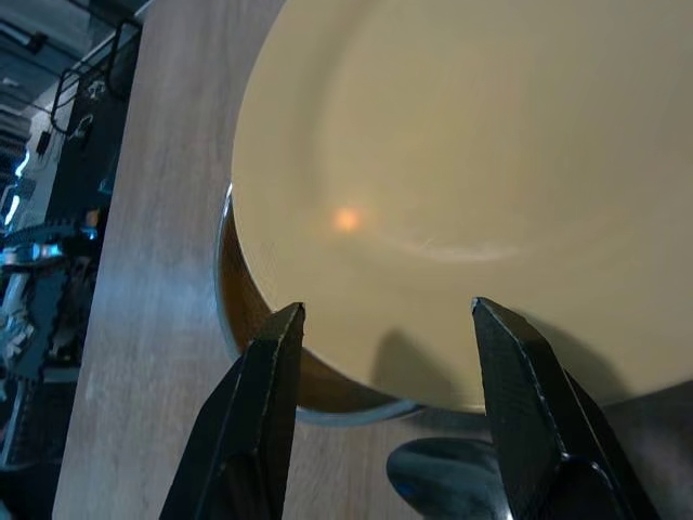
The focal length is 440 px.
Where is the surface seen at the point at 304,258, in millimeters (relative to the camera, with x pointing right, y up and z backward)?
(-17, -1, -165)

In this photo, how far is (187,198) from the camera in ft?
1.387

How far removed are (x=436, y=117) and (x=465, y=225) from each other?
0.137 ft

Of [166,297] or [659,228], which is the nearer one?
[659,228]

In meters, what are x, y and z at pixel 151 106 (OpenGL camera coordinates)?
(-0.242, 0.182, -0.533)

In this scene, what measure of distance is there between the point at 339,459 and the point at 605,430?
19.5 centimetres

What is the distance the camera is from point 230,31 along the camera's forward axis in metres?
0.443

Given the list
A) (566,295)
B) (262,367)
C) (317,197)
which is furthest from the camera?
(317,197)

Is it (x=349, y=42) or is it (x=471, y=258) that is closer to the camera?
(x=471, y=258)

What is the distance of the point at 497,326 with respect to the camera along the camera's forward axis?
0.093m

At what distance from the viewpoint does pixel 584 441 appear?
6.6 cm

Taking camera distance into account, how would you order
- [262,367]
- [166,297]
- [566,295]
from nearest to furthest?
[262,367] < [566,295] < [166,297]

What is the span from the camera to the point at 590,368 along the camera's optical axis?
0.313 feet

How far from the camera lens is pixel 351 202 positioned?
17.2 cm

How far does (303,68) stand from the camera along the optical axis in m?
0.189

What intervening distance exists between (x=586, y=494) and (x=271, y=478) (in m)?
0.049

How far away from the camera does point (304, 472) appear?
0.829ft

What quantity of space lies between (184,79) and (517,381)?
0.509 m

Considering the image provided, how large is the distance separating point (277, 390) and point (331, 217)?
0.101 metres

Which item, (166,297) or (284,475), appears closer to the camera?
(284,475)

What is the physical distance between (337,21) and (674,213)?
146mm

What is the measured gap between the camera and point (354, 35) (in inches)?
7.24

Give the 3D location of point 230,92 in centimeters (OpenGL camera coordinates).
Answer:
(-11.4, 15.5, -41.6)
